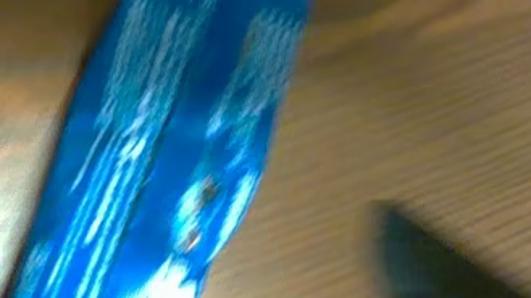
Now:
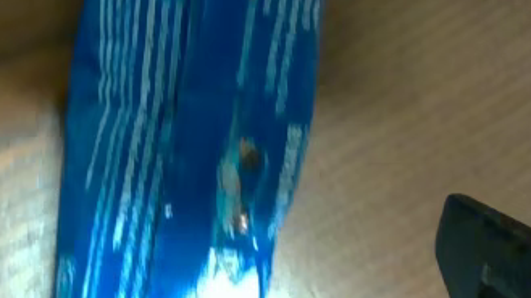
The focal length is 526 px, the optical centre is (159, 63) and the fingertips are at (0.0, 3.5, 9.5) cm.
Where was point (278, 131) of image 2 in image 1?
[236, 176]
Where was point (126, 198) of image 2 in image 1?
[104, 203]
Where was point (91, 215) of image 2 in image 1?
[71, 212]
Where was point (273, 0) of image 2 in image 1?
[252, 74]
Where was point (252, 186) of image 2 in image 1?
[208, 211]
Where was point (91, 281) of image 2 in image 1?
[60, 267]
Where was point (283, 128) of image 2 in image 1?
[237, 173]
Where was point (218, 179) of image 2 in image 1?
[181, 202]
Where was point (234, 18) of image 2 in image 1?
[220, 86]
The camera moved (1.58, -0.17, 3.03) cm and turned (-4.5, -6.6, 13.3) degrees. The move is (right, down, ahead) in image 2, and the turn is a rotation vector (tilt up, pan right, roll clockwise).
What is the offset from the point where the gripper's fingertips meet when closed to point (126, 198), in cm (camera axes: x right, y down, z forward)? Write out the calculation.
In image 1: (104, 203)
Lens distortion: small
With the camera's turn undone = (104, 203) rotated by (4.5, 6.6, -13.3) degrees = (193, 161)
Disparity in x = 193 - 126 = 67 px
Pixels from centre = 193 - 159 = 34 px
Depth = (focal length · move right - pixels from centre · move ahead) / disparity = (526 · 1.58 - 34 · 3.03) / 67 = (831.08 - 103.02) / 67 = 728.06 / 67 = 10.9 cm
Right of the camera = (x - centre x) · depth / focal length = (126 - 159) · 10.9 / 526 = -0.7 cm
Down from the camera = (y - centre y) · depth / focal length = (198 - 63) · 10.9 / 526 = 2.8 cm
From the fingertips = (right, down, depth) - fingertips = (-0.7, 2.8, 10.9) - (0.0, 3.5, 9.5) = (-0.7, -0.7, 1.4) cm
If I closed now, would that point be between the fingertips? no
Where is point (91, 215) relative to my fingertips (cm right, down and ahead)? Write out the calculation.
In image 1: (71, 212)
Lens distortion: small
With the camera's turn undone = (71, 212) rotated by (4.5, 6.6, -13.3) degrees = (164, 176)
Disparity in x = 164 - 91 = 73 px
Pixels from centre = 164 - 159 = 5 px
Depth = (focal length · move right - pixels from centre · move ahead) / disparity = (526 · 1.58 - 5 · 3.03) / 73 = (831.08 - 15.15) / 73 = 815.93 / 73 = 11.2 cm
Right of the camera = (x - centre x) · depth / focal length = (91 - 159) · 11.2 / 526 = -1.4 cm
Down from the camera = (y - centre y) · depth / focal length = (215 - 63) · 11.2 / 526 = 3.2 cm
From the fingertips = (right, down, depth) - fingertips = (-1.4, 3.2, 11.2) - (0.0, 3.5, 9.5) = (-1.4, -0.3, 1.7) cm
If I closed now, would that point be between the fingertips? no
